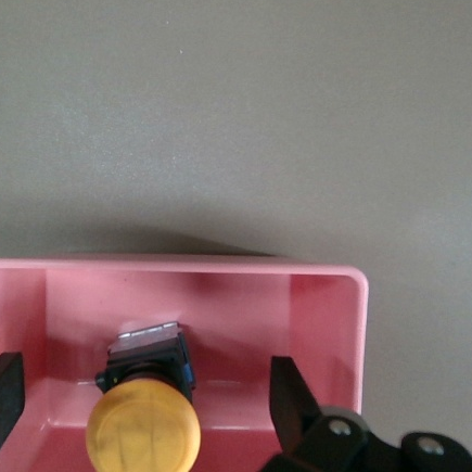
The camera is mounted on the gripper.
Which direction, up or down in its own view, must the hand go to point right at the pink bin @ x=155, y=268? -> Up
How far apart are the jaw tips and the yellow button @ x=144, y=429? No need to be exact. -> ~3 centimeters
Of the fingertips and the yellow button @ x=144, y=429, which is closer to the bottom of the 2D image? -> The yellow button @ x=144, y=429
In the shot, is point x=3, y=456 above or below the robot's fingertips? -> Below
